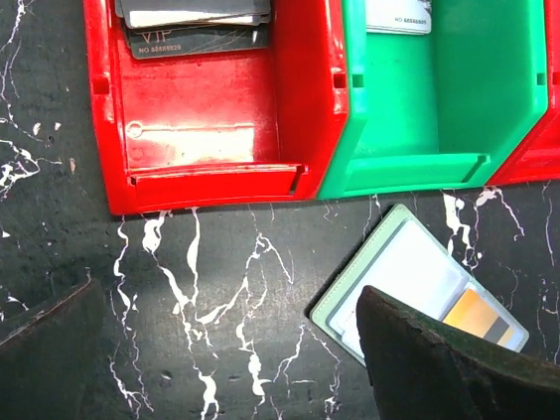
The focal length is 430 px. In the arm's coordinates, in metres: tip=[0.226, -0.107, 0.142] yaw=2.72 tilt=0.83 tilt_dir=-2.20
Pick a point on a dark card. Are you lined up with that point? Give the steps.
Dark card: pixel (161, 42)
Spot straight below the gripper: (184, 253)
Gap right in the picture ≈ -0.014 m
Gap up in the picture ≈ 0.127 m
Picture right, in the arm's axes = (cos(yaw), sin(yaw)) = (cos(2.72), sin(2.72)) = (-0.912, 0.409)
Picture up, in the arm's axes = (-sin(yaw), cos(yaw)) = (-0.409, -0.912)
Move = gap right · picture right + gap up · picture up = -0.014 · (-0.912, 0.409) + 0.127 · (-0.409, -0.912) = (-0.039, -0.122) m
Goal = tip + move = (0.226, -0.107) + (-0.039, -0.122) = (0.187, -0.229) m
Length of the move = √((-0.039)² + (-0.122)²) = 0.128 m
Lined up (within 0.02 m)? 0.128 ≥ 0.02, so no
